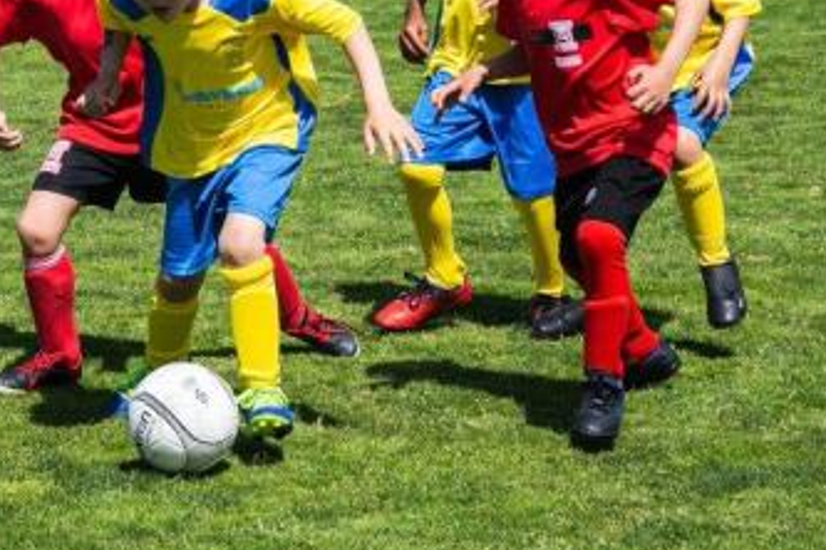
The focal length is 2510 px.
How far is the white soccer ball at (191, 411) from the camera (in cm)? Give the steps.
Endpoints: (125, 417), (241, 417)
Real size ≈ 27.0 cm
Size in the image = 241 − 125 = 116 px
Depth = focal length × real size ÷ size in the image = 2510 × 27.0 ÷ 116 = 584.2 cm
